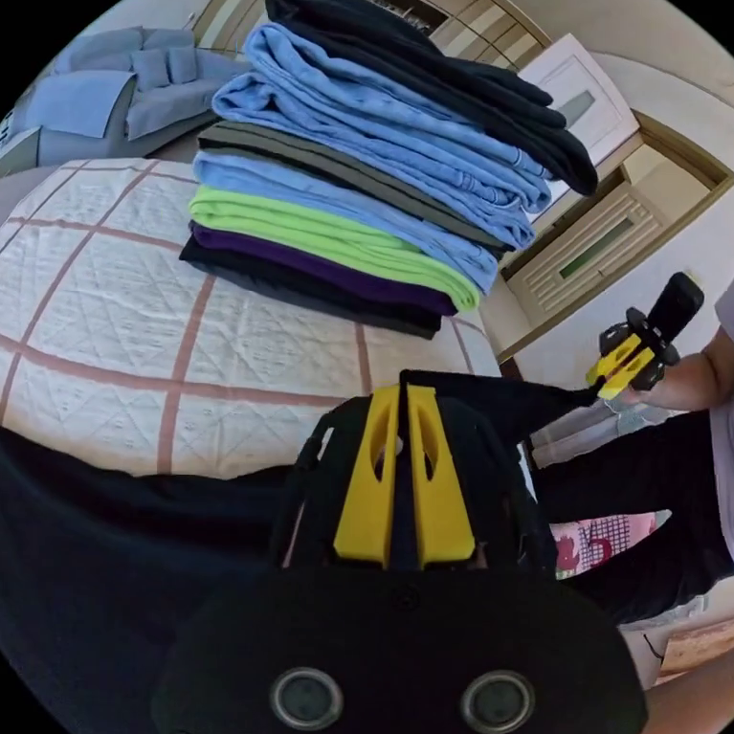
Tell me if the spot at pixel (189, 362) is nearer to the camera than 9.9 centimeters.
no

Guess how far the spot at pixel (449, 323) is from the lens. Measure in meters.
approx. 0.502 meters

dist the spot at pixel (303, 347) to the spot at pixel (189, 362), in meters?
approx. 0.130 meters

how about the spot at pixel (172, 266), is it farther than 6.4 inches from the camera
yes

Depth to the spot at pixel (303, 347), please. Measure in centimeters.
approx. 31.8 centimeters

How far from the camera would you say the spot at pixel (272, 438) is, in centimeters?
approx. 24.2 centimeters

